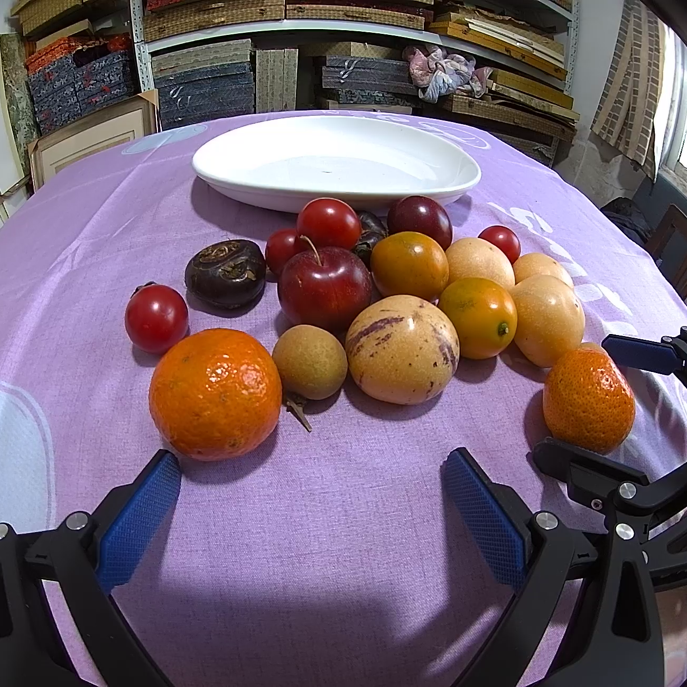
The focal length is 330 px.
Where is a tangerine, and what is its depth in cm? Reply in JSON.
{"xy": [215, 394], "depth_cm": 8.8}
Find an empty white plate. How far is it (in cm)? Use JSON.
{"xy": [336, 161], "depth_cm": 27.3}
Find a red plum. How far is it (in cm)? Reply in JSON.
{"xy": [325, 288], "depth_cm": 12.2}
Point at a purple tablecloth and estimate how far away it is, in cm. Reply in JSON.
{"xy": [312, 529], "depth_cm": 9.8}
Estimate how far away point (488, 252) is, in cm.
14.3
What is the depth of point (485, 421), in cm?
12.1
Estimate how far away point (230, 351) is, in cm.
9.7
